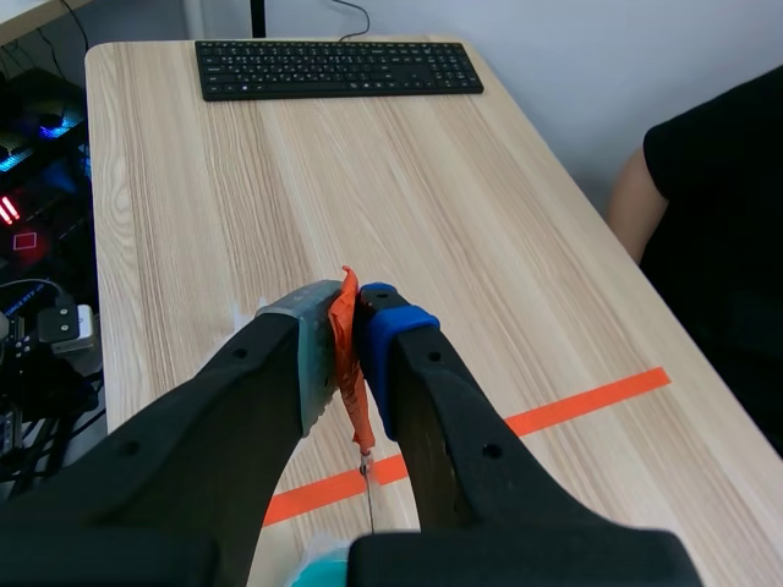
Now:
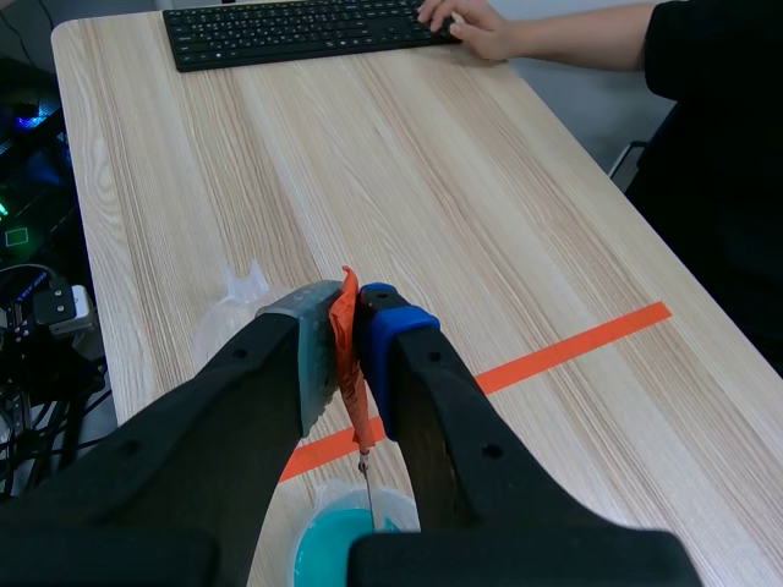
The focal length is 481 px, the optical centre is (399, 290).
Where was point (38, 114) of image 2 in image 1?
[62, 125]
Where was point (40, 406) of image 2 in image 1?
[29, 423]
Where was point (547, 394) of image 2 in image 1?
[542, 454]
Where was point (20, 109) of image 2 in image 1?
[45, 119]
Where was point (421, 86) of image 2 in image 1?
[439, 133]
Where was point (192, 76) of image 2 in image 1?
[217, 106]
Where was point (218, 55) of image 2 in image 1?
[244, 88]
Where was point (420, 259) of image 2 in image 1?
[425, 306]
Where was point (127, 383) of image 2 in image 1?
[123, 409]
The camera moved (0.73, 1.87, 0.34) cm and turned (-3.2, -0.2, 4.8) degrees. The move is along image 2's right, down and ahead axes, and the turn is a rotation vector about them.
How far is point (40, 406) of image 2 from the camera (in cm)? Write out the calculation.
Match in image 1: (29, 423)
Lens distortion: small
Corrected for the turn = (29, 423) rotated by (3.2, 0.2, -4.8) degrees = (48, 424)
Parallax in y = 424 − 406 = 18 px
Pixels from centre = 424 − 290 = 134 px
Depth = (focal length × move down − pixels from centre × move ahead) / parallax = (481 × 1.87 − 134 × 0.34) / 18 = (899.47 − 45.56) / 18 = 853.91 / 18 = 47.4 cm
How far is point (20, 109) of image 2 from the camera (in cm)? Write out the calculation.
Match in image 1: (45, 119)
Lens distortion: small
Corrected for the turn = (45, 119) rotated by (3.2, 0.2, -4.8) degrees = (26, 120)
Parallax in y = 120 − 109 = 11 px
Pixels from centre = 120 − 290 = -170 px
Depth = (focal length × move down − pixels from centre × move ahead) / parallax = (481 × 1.87 − (-170) × 0.34) / 11 = (899.47 − (-57.8)) / 11 = 957.27 / 11 = 87.0 cm
